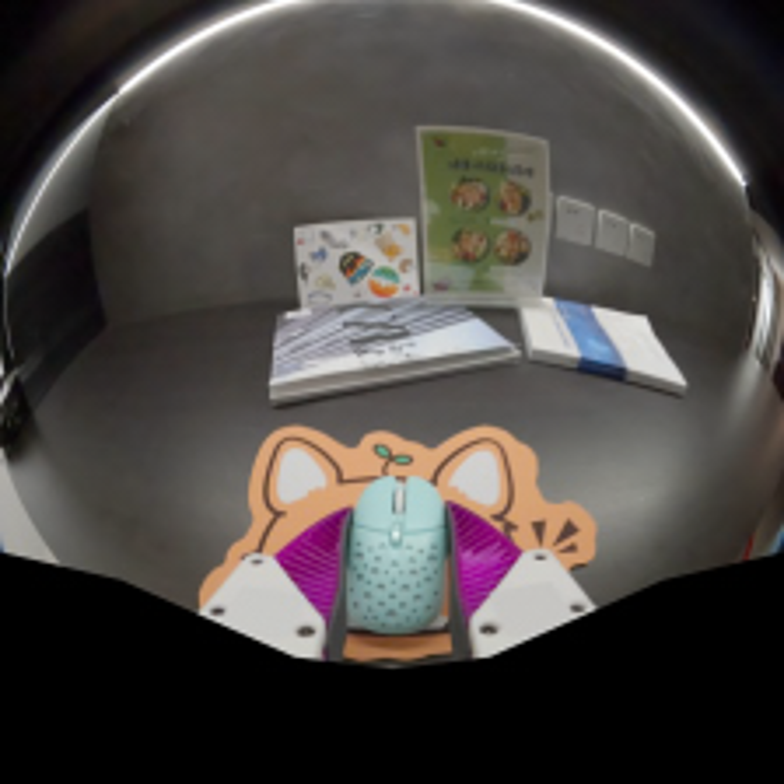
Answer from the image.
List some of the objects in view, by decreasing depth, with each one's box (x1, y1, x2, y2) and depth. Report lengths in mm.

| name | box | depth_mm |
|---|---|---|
| white wall socket | [556, 196, 595, 245] | 449 |
| white wall socket | [595, 210, 630, 256] | 446 |
| green food menu | [416, 126, 550, 304] | 384 |
| white and blue book | [518, 298, 686, 396] | 383 |
| white and blue book | [270, 298, 522, 406] | 377 |

